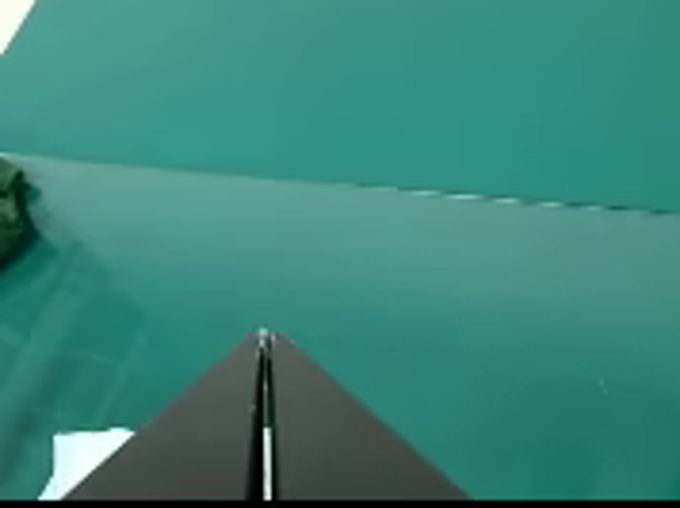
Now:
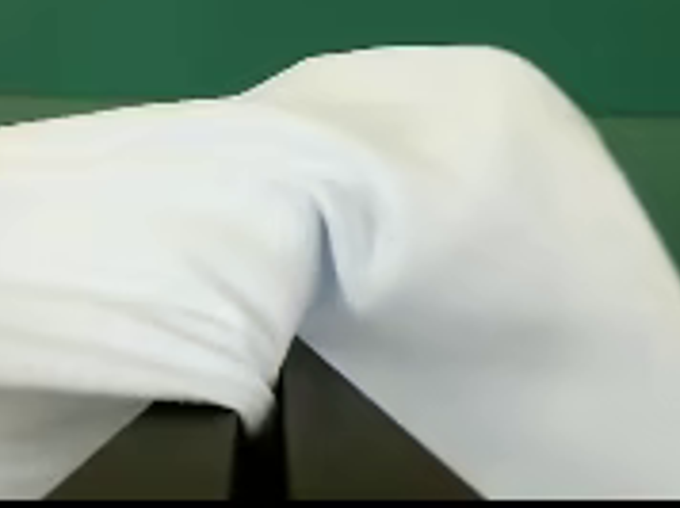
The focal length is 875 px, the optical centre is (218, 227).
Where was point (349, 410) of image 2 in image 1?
on the gripper
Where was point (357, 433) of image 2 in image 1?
on the gripper
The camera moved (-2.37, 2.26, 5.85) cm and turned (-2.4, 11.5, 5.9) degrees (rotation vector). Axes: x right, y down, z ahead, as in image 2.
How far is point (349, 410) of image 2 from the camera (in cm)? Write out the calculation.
Same point in image 1: it moves with the camera, so can't triangulate
Depth ≈ 13.0 cm
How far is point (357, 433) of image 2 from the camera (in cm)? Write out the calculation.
Same point in image 1: it moves with the camera, so can't triangulate
Depth ≈ 12.1 cm
